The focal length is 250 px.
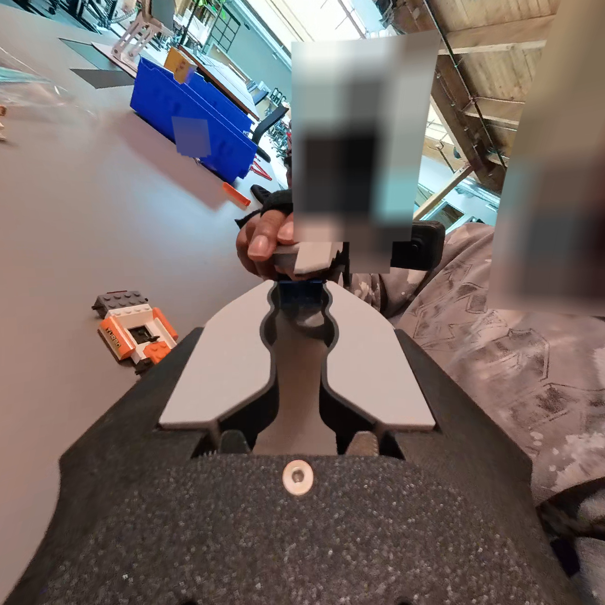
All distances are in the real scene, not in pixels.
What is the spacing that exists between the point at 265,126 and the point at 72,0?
3.07m

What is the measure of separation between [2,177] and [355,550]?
377mm

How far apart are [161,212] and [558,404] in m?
0.53

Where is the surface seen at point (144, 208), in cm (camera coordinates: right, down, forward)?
(-21.6, -12.9, 34.7)

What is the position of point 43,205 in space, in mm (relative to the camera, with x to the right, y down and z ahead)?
(-248, -92, 242)

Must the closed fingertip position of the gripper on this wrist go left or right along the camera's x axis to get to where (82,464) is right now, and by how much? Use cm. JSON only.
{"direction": "left", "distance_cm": 4.5}

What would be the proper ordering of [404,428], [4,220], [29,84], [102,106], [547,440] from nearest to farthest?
[404,428] → [4,220] → [547,440] → [29,84] → [102,106]

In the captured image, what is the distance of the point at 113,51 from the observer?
76.9 centimetres

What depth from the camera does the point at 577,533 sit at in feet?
0.80

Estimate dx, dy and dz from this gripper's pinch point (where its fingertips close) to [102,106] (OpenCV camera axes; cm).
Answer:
(-38.2, -36.7, 34.3)

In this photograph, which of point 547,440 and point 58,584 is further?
point 547,440

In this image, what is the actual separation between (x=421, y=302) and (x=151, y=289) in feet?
1.29

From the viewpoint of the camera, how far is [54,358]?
0.554ft

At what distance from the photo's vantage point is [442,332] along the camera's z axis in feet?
1.23

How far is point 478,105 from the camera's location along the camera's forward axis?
440.4cm

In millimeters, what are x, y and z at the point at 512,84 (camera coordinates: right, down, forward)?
(3116, -3223, 3760)

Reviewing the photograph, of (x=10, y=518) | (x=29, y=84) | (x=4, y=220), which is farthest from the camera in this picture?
(x=29, y=84)

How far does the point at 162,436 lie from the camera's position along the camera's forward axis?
0.06 m

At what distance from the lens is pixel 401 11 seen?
12.398 feet

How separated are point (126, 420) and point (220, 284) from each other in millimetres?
297

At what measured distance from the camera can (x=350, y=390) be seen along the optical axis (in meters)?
0.07

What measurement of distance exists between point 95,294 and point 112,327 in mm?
49

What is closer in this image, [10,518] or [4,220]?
[10,518]

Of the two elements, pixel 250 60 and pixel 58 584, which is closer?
pixel 58 584

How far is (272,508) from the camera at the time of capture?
0.147ft

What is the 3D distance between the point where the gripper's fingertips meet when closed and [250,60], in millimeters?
6532

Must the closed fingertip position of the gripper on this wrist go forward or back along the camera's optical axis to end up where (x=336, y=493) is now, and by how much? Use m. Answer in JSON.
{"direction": "back", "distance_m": 0.097}
